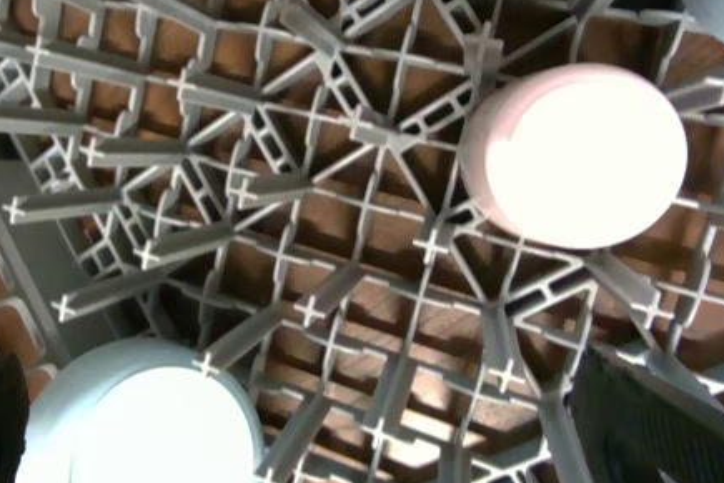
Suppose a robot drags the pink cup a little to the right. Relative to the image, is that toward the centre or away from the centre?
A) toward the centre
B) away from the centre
B) away from the centre
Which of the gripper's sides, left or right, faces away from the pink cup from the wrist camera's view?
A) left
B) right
A) left
